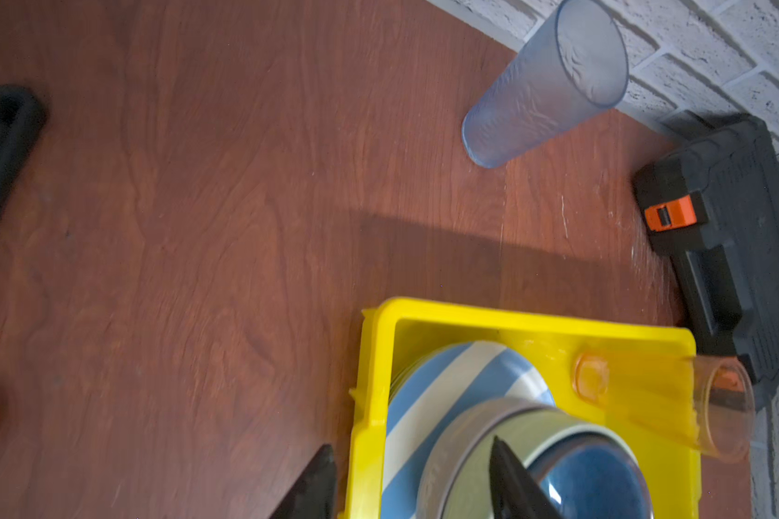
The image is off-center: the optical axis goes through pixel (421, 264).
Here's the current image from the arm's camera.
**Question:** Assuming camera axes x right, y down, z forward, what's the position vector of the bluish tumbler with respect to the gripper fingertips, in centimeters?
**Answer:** (11.1, -18.8, 13.8)

